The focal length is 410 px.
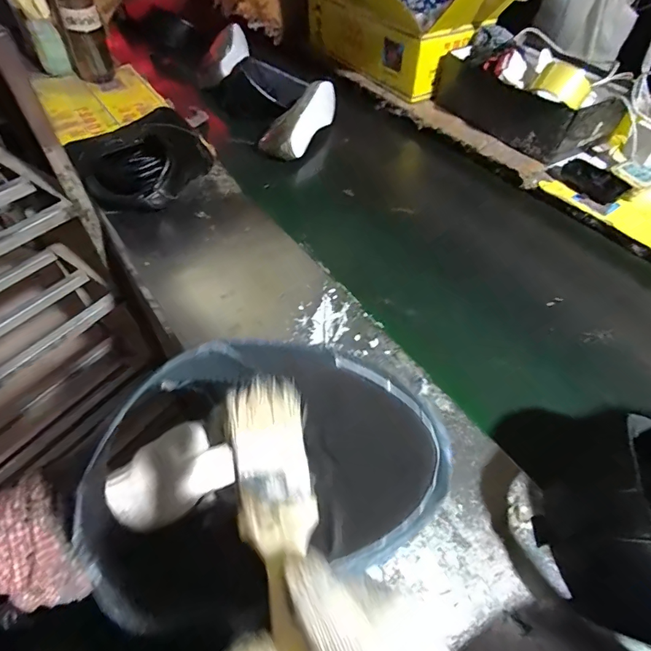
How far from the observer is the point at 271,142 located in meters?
0.774

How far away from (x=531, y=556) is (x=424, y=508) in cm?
15.7

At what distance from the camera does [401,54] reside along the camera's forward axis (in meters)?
0.880

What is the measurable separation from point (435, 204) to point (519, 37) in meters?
0.460

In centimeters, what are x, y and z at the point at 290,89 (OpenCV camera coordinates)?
(-8.4, -56.9, 98.2)

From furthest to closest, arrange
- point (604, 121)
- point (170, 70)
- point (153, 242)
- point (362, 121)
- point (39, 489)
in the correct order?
point (170, 70) > point (362, 121) > point (604, 121) > point (153, 242) > point (39, 489)

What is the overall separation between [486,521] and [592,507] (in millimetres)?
92

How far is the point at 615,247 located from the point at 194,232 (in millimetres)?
681

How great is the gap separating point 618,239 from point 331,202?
19.08 inches

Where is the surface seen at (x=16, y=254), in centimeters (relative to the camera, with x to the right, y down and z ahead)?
(-61.8, -14.2, 81.4)

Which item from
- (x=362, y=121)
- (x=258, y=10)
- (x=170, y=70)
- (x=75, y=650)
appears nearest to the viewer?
(x=75, y=650)

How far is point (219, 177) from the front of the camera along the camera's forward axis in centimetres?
70.2

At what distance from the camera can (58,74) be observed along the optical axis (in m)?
0.902

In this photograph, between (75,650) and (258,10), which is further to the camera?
(258,10)

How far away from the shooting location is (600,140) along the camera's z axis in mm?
801

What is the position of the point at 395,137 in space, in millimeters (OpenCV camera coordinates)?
(148, -400, 865)

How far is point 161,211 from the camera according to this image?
643 millimetres

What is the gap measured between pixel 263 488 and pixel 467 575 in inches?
10.62

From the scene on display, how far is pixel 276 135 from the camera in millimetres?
775

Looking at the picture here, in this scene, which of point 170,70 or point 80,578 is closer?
point 80,578

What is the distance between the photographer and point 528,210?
738 mm

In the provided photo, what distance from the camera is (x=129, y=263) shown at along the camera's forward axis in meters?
0.660

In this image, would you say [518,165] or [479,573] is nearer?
[479,573]
